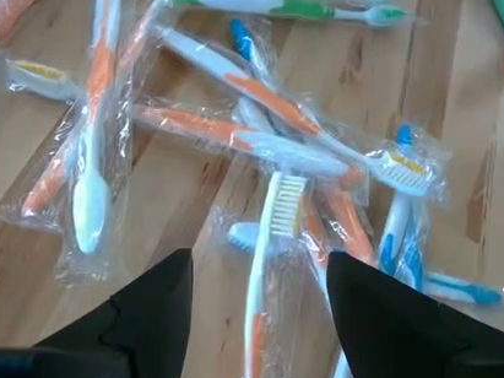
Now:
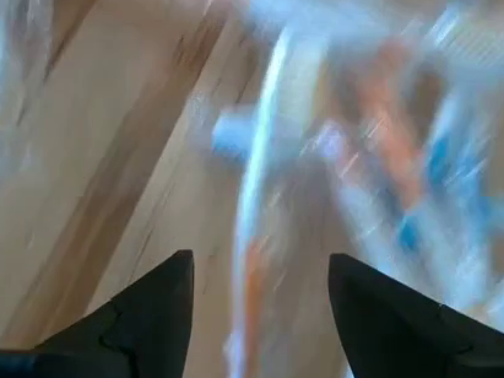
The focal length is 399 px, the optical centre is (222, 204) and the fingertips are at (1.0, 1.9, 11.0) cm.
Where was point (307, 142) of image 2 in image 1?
[294, 241]
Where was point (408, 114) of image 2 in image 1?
[364, 222]
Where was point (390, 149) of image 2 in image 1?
[352, 247]
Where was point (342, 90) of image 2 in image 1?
[316, 206]
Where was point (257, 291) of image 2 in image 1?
[260, 348]
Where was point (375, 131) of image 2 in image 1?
[341, 234]
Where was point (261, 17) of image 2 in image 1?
[260, 157]
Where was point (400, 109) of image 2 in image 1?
[357, 219]
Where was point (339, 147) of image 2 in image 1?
[315, 245]
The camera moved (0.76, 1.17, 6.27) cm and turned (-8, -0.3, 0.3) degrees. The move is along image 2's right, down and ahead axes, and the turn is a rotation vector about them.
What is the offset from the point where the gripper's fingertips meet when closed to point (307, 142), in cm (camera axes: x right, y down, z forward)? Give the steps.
Match in image 1: (294, 241)
Lens distortion: small
Corrected for the turn = (294, 241) rotated by (8, 0.3, -0.3) degrees = (296, 185)
Disparity in y = 185 - 142 = 43 px
Pixels from centre = 185 - 204 = -19 px
Depth = (focal length * move down - pixels from centre * move ahead) / disparity = (399 * 1.17 - (-19) * 6.27) / 43 = (466.83 - (-119.13)) / 43 = 585.96 / 43 = 13.6 cm
Right of the camera = (x - centre x) * depth / focal length = (307 - 222) * 13.6 / 399 = 2.9 cm
Down from the camera = (y - centre y) * depth / focal length = (142 - 204) * 13.6 / 399 = -2.1 cm
From the fingertips = (right, down, depth) - fingertips = (2.9, -2.1, 13.6) - (1.0, 1.9, 11.0) = (1.9, -4.0, 2.6) cm
Is that point where the fingertips would close? no
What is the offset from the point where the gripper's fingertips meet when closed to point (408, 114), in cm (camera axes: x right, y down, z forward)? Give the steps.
Match in image 1: (364, 222)
Lens distortion: small
Corrected for the turn = (364, 222) rotated by (8, 0.3, -0.3) degrees = (367, 165)
Disparity in y = 165 - 114 = 51 px
Pixels from centre = 165 - 204 = -39 px
Depth = (focal length * move down - pixels from centre * move ahead) / disparity = (399 * 1.17 - (-39) * 6.27) / 51 = (466.83 - (-244.53)) / 51 = 711.36 / 51 = 13.9 cm
Right of the camera = (x - centre x) * depth / focal length = (408 - 222) * 13.9 / 399 = 6.5 cm
Down from the camera = (y - centre y) * depth / focal length = (114 - 204) * 13.9 / 399 = -3.1 cm
From the fingertips = (right, down, depth) - fingertips = (6.5, -3.1, 13.9) - (1.0, 1.9, 11.0) = (5.5, -5.0, 2.9) cm
Is that point where the fingertips would close? no
